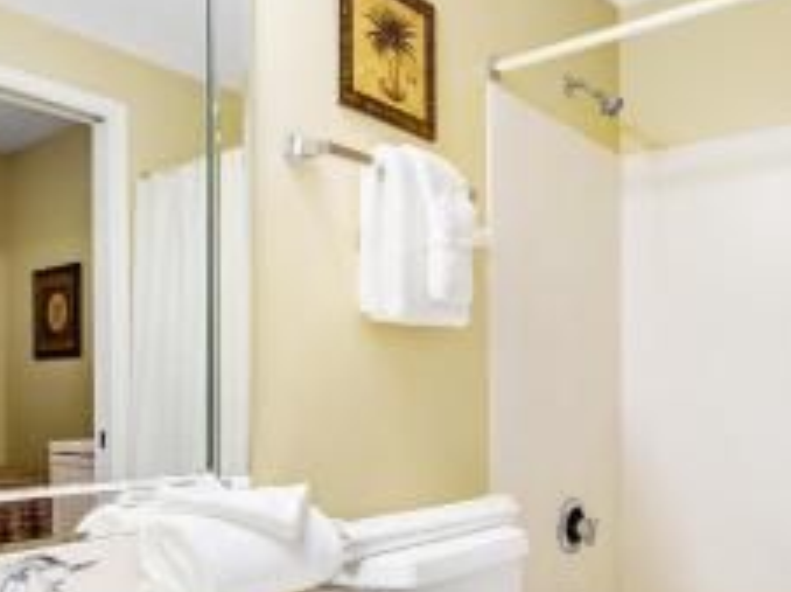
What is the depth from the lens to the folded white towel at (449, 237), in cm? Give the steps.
Opposite edges: (446, 160), (453, 323)
Real span across the view: about 30.7 cm
Span in pixels = sqrt((453 - 446)^2 + (323 - 160)^2) = 163 px
Focal length: about 740 px
Distance = focal length * real span / span in pixels = 740 * 30.7 / 163 = 139.4 cm
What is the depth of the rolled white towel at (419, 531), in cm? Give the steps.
Opposite edges: (345, 542), (519, 510)
Real span across the view: about 31.3 cm
Span in pixels = sqrt((519 - 345)^2 + (542 - 510)^2) = 177 px
Distance = focal length * real span / span in pixels = 740 * 31.3 / 177 = 130.9 cm
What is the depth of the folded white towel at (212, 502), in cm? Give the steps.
Opposite edges: (98, 508), (309, 518)
Real span across the view: about 28.5 cm
Span in pixels = sqrt((309 - 98)^2 + (518 - 508)^2) = 211 px
Distance = focal length * real span / span in pixels = 740 * 28.5 / 211 = 100.0 cm
